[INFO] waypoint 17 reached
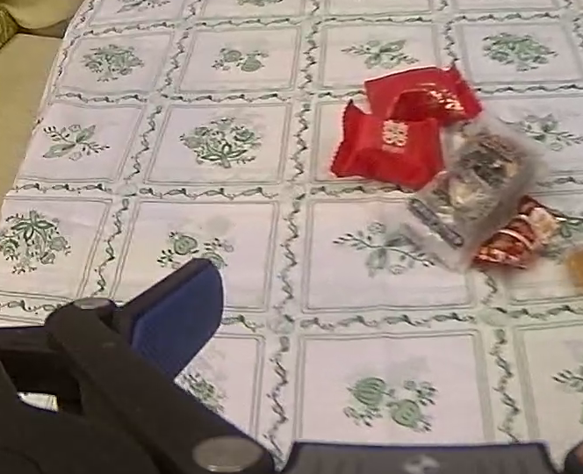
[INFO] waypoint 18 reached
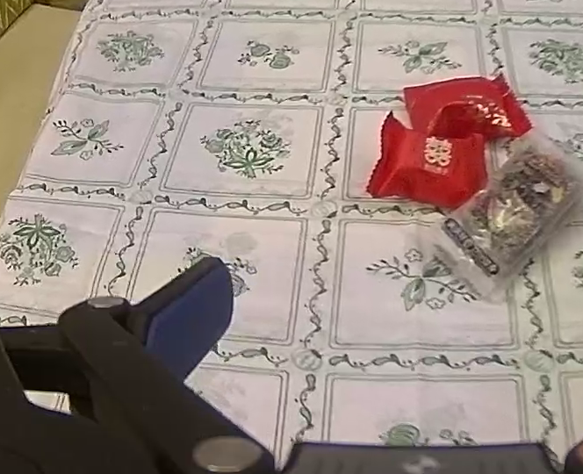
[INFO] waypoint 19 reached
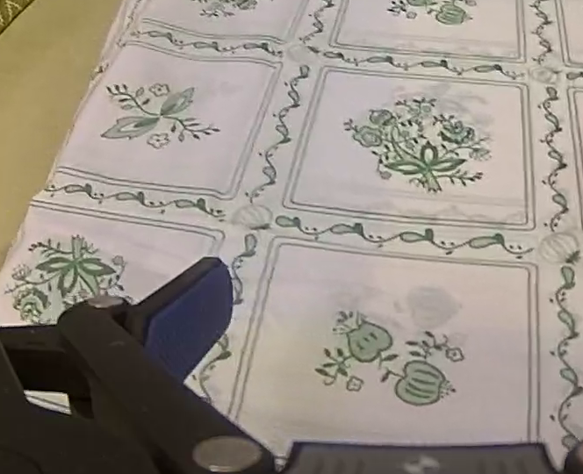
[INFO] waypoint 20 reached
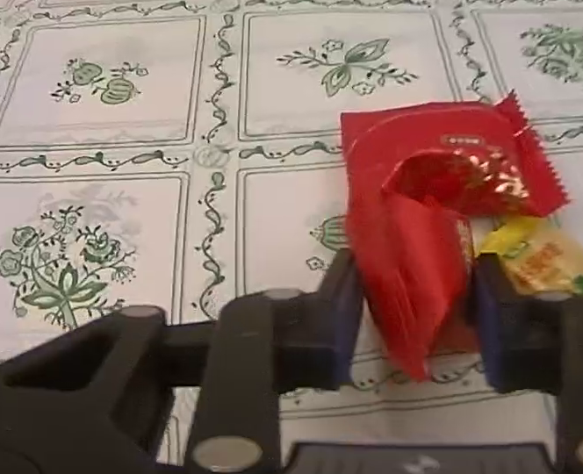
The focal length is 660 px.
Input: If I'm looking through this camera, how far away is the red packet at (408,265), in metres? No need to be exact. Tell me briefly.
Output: Roughly 0.13 m from the viewpoint.
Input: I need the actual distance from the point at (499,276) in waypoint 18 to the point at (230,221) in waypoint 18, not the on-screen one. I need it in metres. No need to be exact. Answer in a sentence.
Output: I'd say 0.14 m.
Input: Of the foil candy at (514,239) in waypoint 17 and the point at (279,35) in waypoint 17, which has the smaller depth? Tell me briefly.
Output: The foil candy at (514,239) in waypoint 17.
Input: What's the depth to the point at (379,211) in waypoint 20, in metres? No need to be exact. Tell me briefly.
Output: 0.14 m, roughly.
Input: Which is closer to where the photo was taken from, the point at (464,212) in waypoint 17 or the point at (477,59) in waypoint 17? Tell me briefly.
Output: The point at (464,212) in waypoint 17.
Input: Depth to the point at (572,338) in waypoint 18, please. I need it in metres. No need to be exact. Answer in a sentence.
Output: That's 0.28 m.
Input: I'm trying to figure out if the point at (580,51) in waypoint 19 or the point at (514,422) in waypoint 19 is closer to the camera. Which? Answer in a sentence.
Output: The nearer one is the point at (514,422) in waypoint 19.
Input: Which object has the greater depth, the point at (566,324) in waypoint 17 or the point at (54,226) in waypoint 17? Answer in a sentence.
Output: The farther one is the point at (54,226) in waypoint 17.
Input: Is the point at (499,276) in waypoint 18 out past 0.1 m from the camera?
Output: yes
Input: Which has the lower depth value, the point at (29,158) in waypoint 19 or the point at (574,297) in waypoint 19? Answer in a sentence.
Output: The point at (574,297) in waypoint 19 is in front.
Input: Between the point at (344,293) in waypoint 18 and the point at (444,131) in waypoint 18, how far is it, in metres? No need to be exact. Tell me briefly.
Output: Around 0.11 m, point to point.
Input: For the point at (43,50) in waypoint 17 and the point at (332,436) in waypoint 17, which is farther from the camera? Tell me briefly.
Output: Looks like the point at (43,50) in waypoint 17.
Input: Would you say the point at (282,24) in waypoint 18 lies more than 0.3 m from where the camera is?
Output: yes
